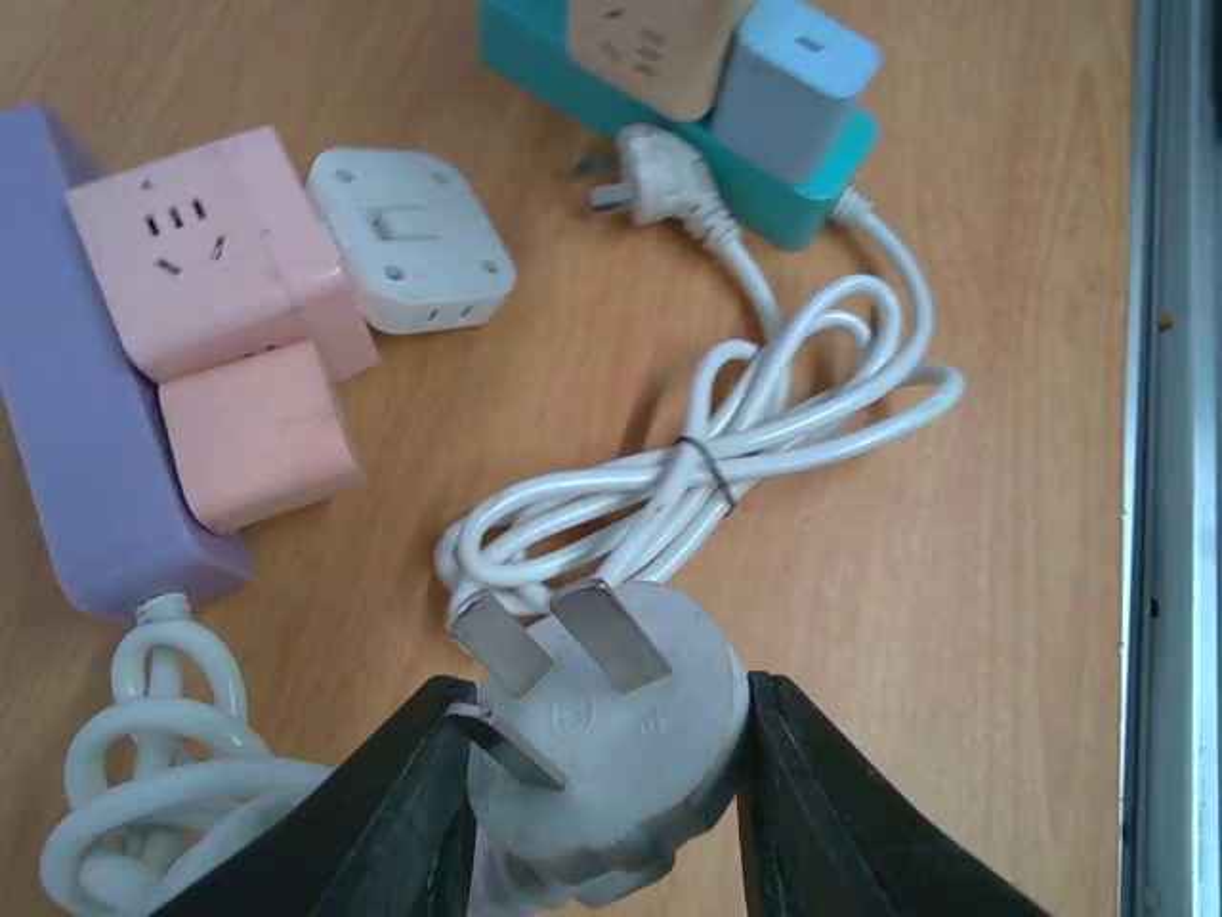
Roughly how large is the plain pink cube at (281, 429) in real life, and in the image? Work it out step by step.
Real size: about 4.3 cm
Opposite edges: (176, 465), (341, 410)
Apparent size = sqrt((341 - 176)^2 + (465 - 410)^2) = 174 px
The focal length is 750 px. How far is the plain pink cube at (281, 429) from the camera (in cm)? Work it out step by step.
Depth = focal length * real size / apparent size = 750 * 4.3 / 174 = 18.5 cm
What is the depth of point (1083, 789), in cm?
23.3
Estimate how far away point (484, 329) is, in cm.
26.6
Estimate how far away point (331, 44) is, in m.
0.30
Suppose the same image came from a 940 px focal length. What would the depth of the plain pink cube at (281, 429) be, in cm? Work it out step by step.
Depth = focal length * real size / apparent size = 940 * 4.3 / 174 = 23.2 cm
